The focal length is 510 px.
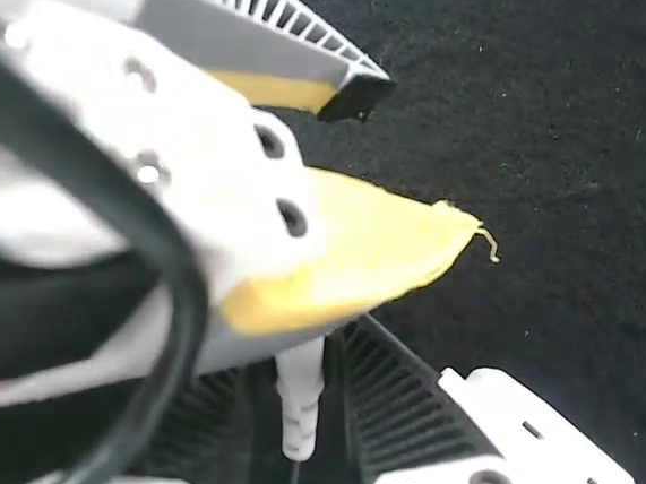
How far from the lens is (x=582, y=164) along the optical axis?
175mm

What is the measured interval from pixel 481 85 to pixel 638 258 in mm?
78

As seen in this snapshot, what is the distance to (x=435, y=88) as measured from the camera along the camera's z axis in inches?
6.91

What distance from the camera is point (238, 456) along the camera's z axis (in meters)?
0.086

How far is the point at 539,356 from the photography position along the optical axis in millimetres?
163

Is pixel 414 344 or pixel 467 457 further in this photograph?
pixel 414 344

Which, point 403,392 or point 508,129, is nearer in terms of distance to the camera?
point 403,392

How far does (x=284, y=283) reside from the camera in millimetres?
60

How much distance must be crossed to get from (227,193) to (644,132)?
0.178 metres

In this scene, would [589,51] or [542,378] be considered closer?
[542,378]

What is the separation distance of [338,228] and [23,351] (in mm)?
39

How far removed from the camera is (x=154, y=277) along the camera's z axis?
5.3 cm

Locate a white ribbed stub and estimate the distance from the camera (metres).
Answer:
(300,414), 0.118 metres

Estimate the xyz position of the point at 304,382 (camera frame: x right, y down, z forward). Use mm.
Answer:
(-4, 32, 115)

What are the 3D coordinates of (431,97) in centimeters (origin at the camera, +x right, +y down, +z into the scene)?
(3.7, -4.9, 17.5)

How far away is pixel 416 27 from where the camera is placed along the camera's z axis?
179mm

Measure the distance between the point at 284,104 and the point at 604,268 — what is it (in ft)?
0.406

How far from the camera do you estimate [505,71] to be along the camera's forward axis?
0.179 m
